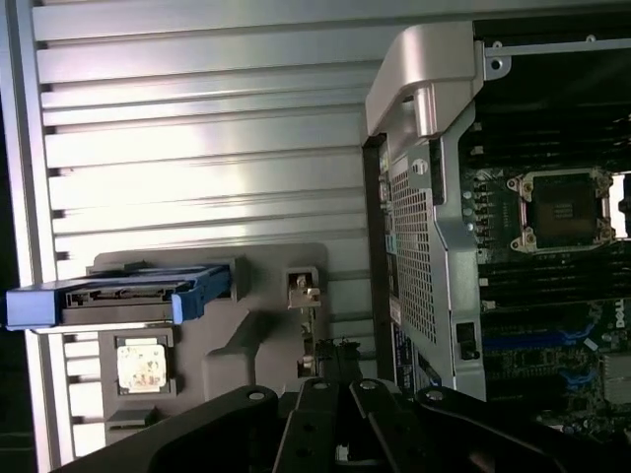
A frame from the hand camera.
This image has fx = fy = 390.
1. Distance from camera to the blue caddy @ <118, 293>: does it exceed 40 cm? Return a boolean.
False
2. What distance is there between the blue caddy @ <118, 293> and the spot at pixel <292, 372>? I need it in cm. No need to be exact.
20
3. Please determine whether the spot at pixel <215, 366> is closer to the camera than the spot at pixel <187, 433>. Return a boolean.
False
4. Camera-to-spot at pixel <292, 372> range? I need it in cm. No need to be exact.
37
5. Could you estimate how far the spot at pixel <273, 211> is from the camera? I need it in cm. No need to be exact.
37
